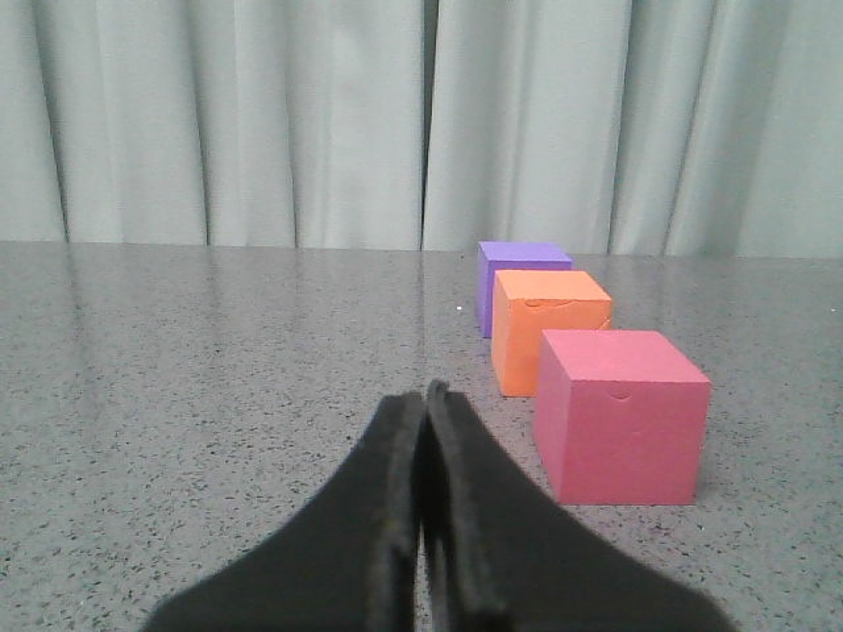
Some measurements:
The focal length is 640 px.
<question>would the pink cube at <622, 400> be more than 200 millimeters across</question>
<answer>no</answer>
